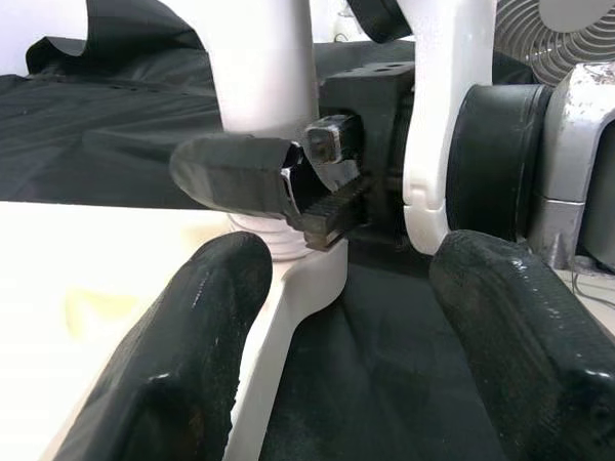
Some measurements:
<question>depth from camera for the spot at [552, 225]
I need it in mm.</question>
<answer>100 millimeters</answer>
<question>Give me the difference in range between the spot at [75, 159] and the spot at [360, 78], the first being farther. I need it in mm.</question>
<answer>188 millimeters</answer>
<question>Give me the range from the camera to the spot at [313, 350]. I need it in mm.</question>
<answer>163 millimeters</answer>
